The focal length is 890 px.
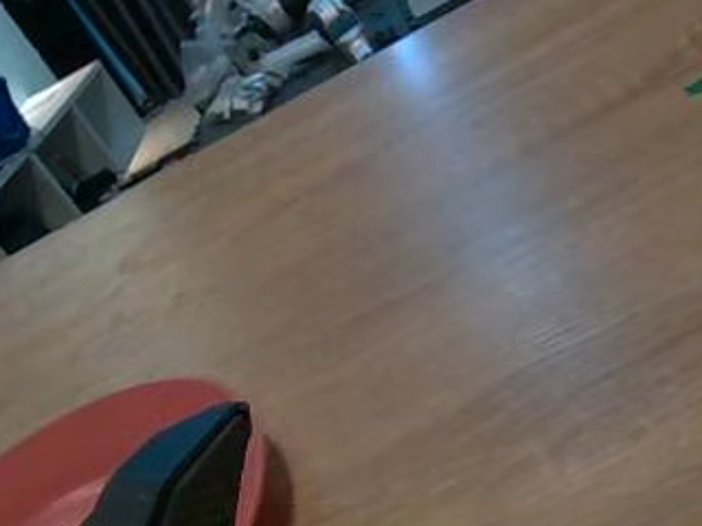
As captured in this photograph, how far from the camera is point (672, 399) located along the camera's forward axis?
0.231m

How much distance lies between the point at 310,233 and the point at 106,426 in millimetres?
159

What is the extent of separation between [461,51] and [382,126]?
3.64 inches

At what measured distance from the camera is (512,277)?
1.078 ft

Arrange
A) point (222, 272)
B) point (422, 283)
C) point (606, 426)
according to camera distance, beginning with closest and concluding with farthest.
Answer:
1. point (606, 426)
2. point (422, 283)
3. point (222, 272)

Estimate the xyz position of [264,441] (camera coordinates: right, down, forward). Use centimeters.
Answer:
(-3.0, 6.4, 31.9)

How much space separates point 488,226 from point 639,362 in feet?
0.438

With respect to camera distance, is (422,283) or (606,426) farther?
(422,283)

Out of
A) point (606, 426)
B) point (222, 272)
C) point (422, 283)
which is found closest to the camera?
point (606, 426)

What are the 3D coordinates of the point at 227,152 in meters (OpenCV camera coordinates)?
(-0.097, -0.088, 0.733)

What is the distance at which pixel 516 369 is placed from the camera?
0.916ft

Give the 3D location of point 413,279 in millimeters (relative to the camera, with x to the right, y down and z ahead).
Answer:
(27, 7, 371)

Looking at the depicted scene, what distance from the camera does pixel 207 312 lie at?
46.3 cm

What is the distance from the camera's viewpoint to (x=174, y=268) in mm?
551

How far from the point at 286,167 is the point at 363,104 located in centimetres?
7.4

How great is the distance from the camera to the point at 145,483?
84mm

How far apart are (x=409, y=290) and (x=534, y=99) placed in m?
0.162

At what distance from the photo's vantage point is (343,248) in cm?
43.9

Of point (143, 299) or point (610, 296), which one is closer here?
point (610, 296)

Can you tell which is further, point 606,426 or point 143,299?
point 143,299

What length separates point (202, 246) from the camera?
1.839 ft

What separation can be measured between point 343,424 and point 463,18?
0.458 m

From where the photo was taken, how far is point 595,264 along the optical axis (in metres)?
0.307
